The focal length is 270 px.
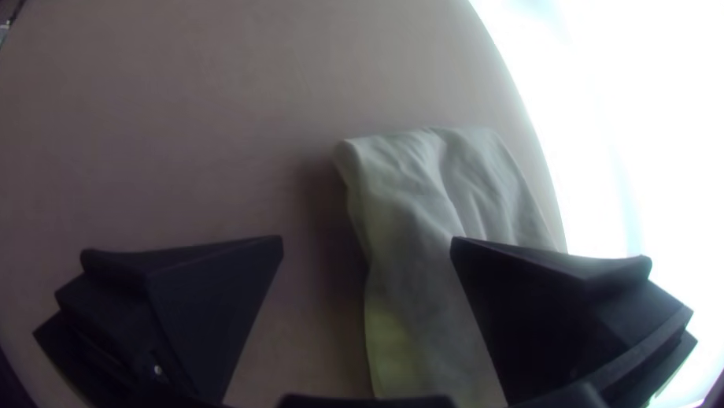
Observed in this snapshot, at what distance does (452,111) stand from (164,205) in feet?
0.90

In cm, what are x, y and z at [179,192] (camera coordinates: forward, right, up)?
(11.8, -9.6, 0.3)

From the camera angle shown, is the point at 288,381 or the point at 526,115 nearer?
the point at 288,381

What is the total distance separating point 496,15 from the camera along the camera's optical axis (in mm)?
530

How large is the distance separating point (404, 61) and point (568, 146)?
0.48 metres

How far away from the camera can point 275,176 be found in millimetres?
151

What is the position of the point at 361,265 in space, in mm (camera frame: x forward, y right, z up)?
(171, 0, -40)

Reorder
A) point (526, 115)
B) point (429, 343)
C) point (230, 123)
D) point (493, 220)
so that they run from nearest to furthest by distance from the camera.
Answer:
point (429, 343) < point (230, 123) < point (493, 220) < point (526, 115)

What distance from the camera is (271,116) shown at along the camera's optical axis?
0.16 m

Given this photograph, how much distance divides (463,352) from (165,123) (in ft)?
0.66

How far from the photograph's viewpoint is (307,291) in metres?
0.15

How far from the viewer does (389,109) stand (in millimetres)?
215

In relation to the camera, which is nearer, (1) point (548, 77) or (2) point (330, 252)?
(2) point (330, 252)

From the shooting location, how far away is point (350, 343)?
154 mm

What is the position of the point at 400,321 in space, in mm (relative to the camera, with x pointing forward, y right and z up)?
(126, 19, -59)

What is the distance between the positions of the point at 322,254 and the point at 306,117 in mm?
89

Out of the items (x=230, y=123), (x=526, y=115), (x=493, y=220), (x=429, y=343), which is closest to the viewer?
(x=429, y=343)

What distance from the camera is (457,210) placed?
0.498ft

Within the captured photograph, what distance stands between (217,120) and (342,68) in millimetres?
110

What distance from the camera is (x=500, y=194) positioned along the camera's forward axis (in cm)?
16.9

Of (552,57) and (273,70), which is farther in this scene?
(552,57)

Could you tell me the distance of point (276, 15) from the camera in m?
0.17

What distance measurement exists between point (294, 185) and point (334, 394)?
134 mm
